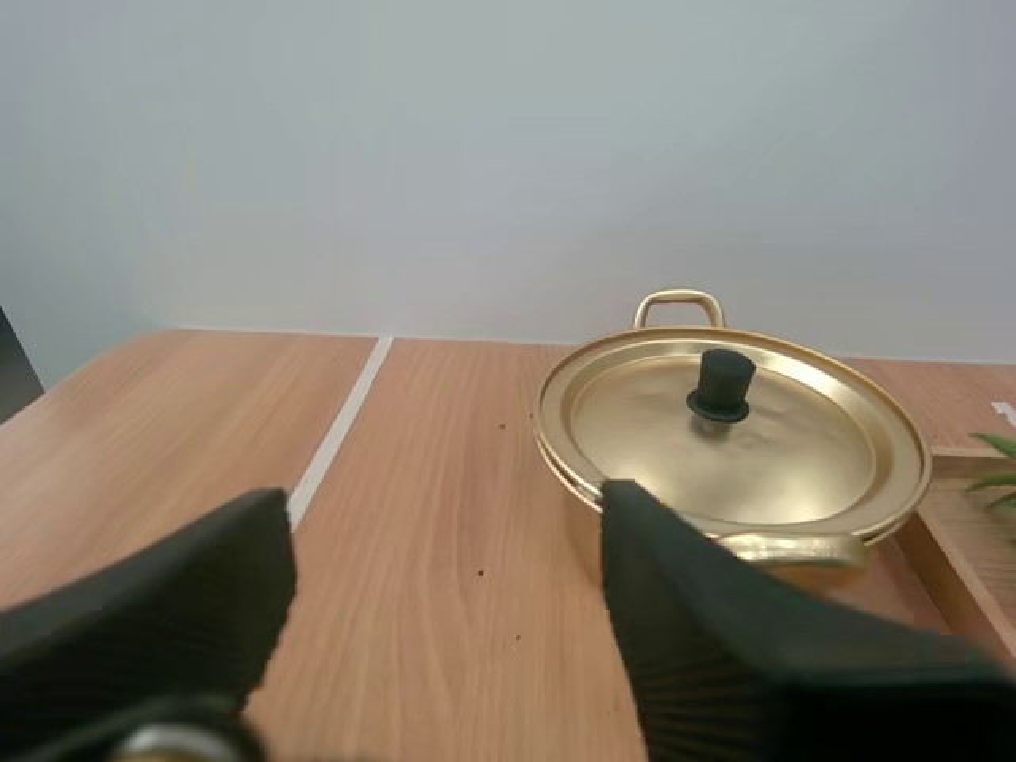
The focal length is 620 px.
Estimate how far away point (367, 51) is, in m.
0.40
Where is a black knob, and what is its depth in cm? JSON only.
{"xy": [724, 373], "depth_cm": 26.6}
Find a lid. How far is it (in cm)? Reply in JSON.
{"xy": [756, 435], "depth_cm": 27.1}
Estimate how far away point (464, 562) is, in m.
0.30
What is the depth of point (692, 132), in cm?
41.1
